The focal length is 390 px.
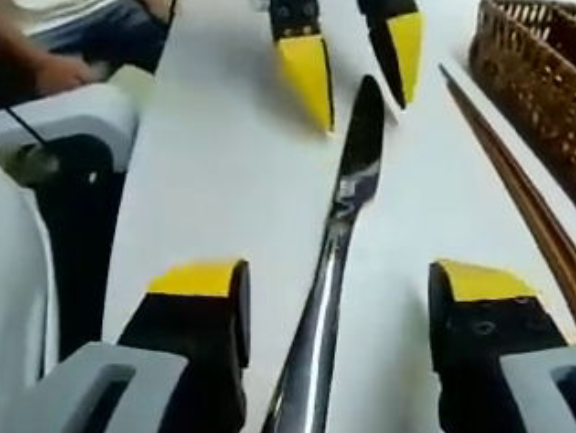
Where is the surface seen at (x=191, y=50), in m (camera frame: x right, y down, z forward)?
(-0.072, -0.115, 0.255)

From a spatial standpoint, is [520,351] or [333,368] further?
[333,368]

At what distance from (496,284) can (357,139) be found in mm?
120

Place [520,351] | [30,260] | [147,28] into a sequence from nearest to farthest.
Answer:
[520,351] < [30,260] < [147,28]

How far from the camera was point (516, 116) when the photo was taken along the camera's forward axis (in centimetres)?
20.5

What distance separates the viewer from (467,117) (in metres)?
0.212

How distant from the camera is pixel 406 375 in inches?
4.77

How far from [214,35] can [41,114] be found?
237 mm

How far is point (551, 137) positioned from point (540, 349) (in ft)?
0.520

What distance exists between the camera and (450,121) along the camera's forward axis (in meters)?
0.210

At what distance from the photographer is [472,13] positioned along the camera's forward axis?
0.328 metres

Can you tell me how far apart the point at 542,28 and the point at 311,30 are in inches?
8.47

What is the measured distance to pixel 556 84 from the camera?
0.163 meters

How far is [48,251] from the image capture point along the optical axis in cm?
24.8

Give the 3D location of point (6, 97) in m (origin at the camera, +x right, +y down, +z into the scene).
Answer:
(-0.517, -0.165, 0.545)

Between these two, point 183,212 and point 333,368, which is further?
point 183,212

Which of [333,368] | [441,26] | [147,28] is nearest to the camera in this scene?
[333,368]

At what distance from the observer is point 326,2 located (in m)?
0.324

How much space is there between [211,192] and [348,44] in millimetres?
171

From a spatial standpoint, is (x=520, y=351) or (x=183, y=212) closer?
(x=520, y=351)

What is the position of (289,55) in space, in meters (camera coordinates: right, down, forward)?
(0.000, -0.073, 0.166)

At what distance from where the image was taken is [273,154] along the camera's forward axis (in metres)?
0.189

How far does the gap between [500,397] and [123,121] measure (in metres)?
0.382
